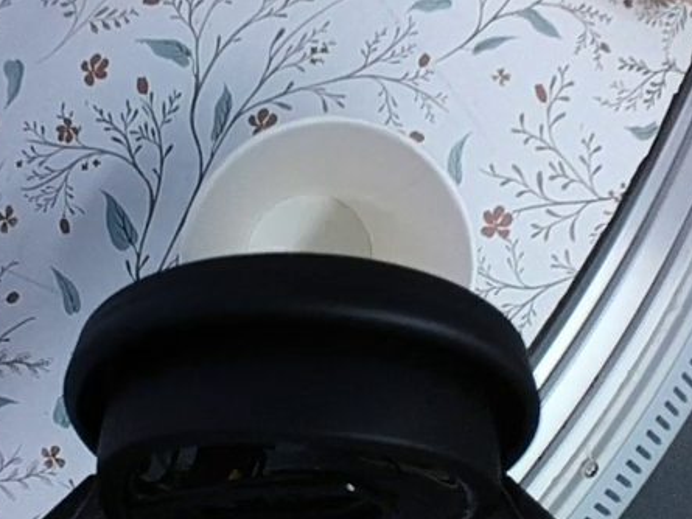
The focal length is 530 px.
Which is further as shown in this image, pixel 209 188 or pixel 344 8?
pixel 344 8

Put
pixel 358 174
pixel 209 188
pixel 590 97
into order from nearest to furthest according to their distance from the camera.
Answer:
pixel 209 188 < pixel 358 174 < pixel 590 97

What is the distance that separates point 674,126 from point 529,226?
0.131 meters

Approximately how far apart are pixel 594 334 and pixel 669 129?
141mm

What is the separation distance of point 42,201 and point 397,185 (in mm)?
187

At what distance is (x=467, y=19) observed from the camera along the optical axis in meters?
0.270

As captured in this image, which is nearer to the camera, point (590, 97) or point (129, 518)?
point (129, 518)

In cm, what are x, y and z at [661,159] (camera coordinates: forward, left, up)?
(29.0, -19.9, 6.0)

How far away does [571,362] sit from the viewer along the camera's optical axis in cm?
28.3

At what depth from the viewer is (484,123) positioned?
273 mm

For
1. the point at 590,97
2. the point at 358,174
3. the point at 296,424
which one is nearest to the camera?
the point at 296,424

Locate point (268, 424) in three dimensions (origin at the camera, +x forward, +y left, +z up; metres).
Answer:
(0.061, 0.009, -0.020)

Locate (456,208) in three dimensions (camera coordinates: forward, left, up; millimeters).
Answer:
(159, -34, 15)

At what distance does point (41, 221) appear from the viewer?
0.242 meters

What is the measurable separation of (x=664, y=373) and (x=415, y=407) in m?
0.304

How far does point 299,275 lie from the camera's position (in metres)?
0.065

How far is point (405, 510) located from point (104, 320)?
0.198ft

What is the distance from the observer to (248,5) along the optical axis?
254 millimetres

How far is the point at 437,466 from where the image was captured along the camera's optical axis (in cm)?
6.9

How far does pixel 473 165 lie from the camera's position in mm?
272

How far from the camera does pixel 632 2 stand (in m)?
0.286

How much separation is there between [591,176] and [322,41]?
0.169m
